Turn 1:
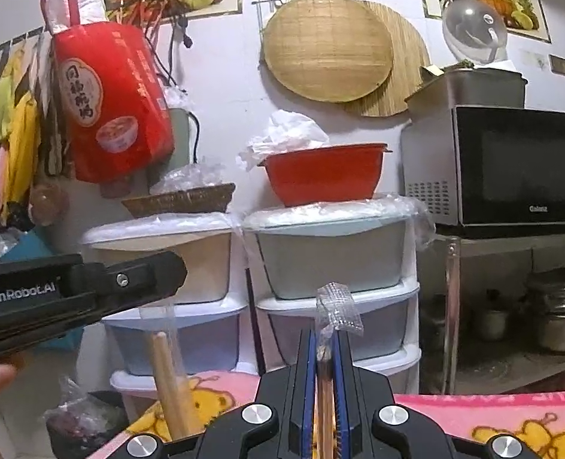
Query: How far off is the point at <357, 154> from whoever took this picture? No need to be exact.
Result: 703 millimetres
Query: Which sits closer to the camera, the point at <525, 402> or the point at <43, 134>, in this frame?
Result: the point at <525, 402>
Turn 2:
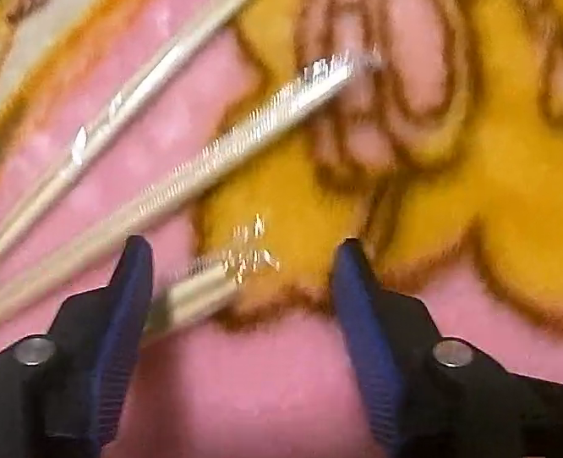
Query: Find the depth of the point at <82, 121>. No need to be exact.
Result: 174 millimetres
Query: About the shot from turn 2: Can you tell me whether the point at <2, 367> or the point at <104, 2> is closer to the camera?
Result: the point at <2, 367>
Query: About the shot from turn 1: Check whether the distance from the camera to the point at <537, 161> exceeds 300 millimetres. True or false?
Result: true
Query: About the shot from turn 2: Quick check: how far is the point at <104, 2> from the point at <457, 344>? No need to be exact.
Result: 197 millimetres
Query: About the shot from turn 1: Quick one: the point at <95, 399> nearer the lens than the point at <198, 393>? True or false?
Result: false
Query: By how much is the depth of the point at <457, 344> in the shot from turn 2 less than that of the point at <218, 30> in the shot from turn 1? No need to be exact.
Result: 891 millimetres
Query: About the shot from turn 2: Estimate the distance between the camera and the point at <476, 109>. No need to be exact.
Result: 133 millimetres
